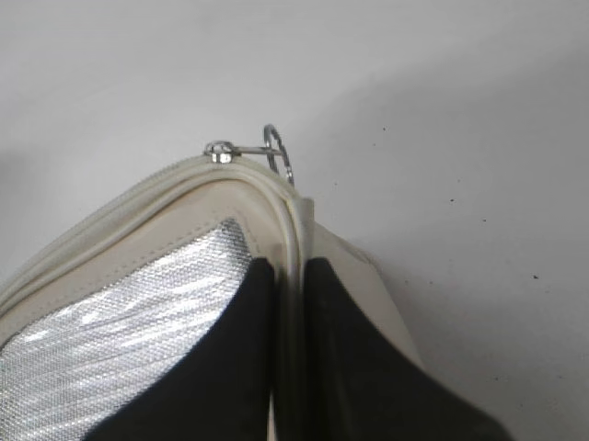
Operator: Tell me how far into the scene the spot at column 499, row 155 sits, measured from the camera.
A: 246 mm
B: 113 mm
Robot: A
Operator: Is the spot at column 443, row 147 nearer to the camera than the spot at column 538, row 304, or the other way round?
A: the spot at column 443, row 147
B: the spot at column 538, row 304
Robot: B
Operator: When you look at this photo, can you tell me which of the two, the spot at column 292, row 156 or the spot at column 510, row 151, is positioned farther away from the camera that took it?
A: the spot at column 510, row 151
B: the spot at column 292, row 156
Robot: B
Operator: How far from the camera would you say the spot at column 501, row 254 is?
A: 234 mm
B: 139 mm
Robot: A
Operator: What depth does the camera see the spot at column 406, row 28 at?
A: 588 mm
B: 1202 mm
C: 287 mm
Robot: C
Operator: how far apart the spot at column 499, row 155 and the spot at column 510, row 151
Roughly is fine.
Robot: 6 mm
